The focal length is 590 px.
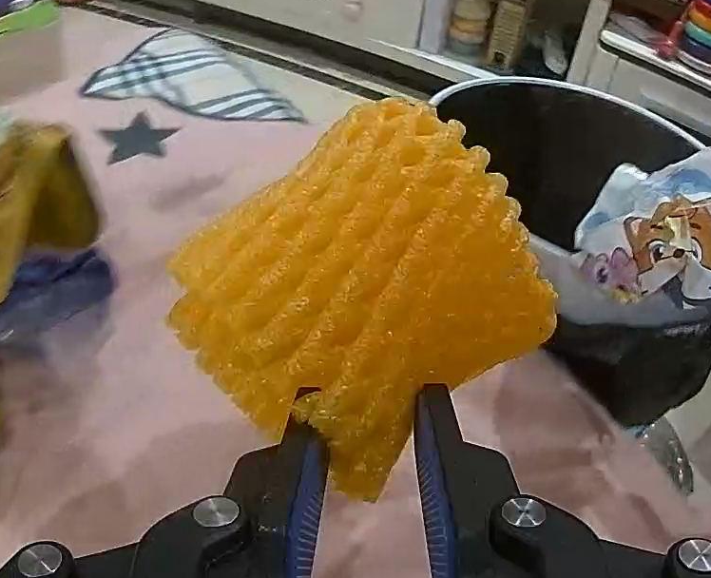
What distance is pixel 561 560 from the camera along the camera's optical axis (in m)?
0.064

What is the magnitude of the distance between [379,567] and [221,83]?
301mm

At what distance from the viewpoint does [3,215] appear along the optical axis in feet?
0.406

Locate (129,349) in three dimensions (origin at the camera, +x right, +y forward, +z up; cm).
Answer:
(-8.5, 21.0, -2.3)

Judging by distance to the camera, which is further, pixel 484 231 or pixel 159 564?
pixel 484 231

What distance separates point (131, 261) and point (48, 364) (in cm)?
6.1

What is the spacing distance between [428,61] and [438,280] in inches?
52.19

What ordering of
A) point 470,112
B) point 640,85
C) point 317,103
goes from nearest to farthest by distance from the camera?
point 470,112 < point 640,85 < point 317,103

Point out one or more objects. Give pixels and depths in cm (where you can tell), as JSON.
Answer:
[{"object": "pink worktop", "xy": [166, 486], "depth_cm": 17.5}, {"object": "orange foam net", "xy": [361, 258]}]

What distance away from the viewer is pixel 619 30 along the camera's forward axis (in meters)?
1.104

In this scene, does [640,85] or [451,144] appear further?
[640,85]

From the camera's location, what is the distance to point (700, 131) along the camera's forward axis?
3.467ft

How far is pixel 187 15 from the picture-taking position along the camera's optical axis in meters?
1.565

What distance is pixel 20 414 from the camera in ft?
0.600

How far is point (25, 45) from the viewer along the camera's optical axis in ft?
1.012

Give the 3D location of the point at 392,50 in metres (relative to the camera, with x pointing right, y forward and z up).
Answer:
(0.088, 1.341, 0.576)

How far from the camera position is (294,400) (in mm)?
99

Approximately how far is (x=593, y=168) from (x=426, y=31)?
1.035m
